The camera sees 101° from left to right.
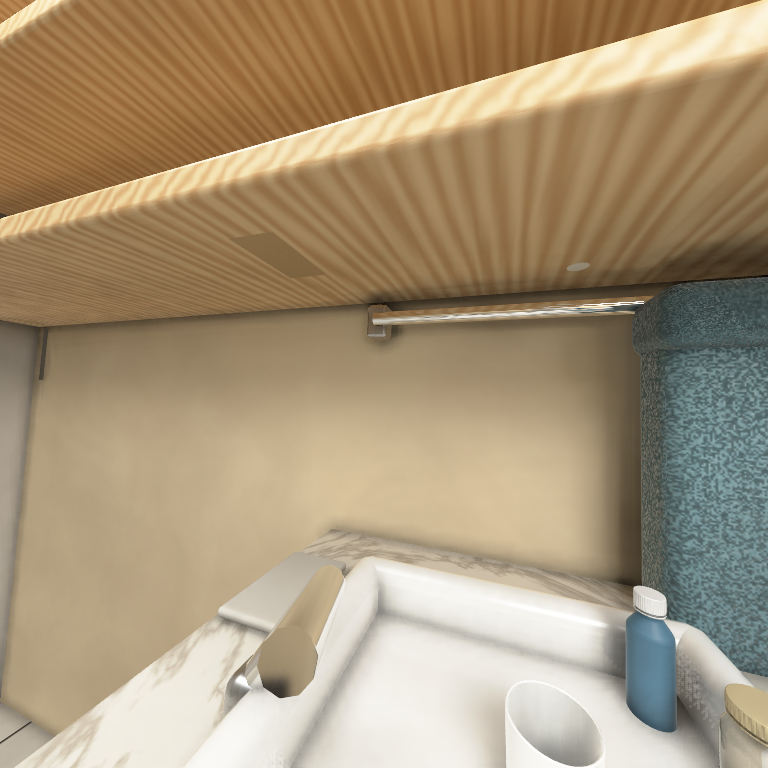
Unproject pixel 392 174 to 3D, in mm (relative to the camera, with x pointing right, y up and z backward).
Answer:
(9, 231, -347)

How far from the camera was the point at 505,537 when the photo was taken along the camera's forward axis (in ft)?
2.199

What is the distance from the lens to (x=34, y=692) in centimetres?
114.6

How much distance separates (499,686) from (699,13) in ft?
3.402

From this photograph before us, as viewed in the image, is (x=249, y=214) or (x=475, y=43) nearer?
(x=249, y=214)

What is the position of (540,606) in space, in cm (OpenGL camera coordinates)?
(21.1, -29.9, -42.2)

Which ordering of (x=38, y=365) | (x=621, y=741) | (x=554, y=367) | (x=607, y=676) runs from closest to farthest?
(x=621, y=741) < (x=607, y=676) < (x=554, y=367) < (x=38, y=365)

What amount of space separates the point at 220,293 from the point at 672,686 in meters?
0.988

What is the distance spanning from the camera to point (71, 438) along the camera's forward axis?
1.176 meters

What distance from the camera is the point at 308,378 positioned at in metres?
0.857

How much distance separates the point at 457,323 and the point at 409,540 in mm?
521

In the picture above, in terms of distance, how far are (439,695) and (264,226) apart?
0.636 m

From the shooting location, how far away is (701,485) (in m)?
0.431

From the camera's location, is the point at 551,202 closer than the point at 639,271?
Yes

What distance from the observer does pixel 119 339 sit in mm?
1125

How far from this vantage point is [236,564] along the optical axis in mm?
893

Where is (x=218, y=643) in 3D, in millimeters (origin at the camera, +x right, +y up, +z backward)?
(-220, -345, -417)

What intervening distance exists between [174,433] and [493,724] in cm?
105.8

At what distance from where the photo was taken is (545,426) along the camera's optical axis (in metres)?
0.660

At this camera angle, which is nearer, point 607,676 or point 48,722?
point 607,676

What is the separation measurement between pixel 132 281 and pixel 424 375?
0.703 meters

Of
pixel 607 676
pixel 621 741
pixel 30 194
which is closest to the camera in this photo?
pixel 621 741

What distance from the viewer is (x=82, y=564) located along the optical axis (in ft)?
3.634
